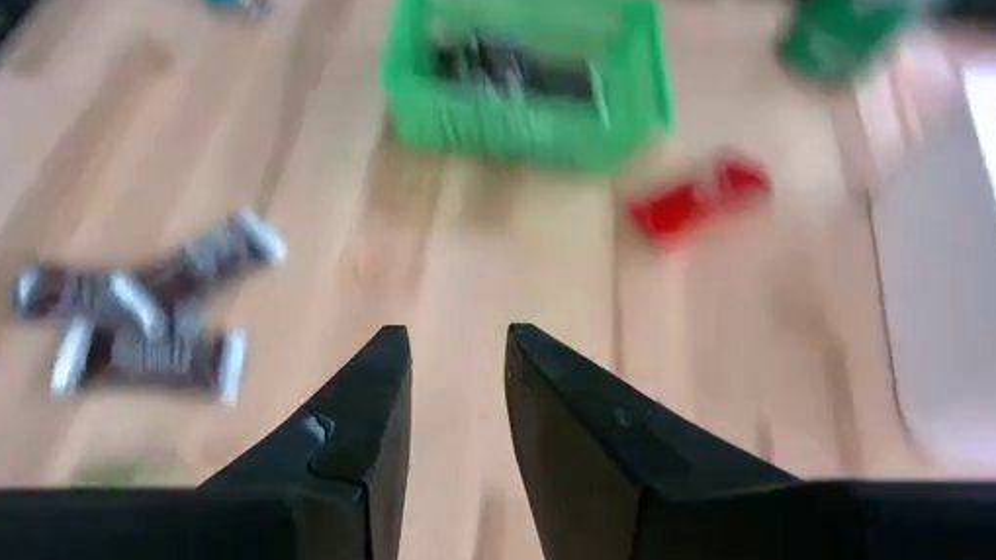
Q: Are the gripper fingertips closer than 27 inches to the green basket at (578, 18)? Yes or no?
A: Yes.
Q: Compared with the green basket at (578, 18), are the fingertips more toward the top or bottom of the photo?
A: Bottom.
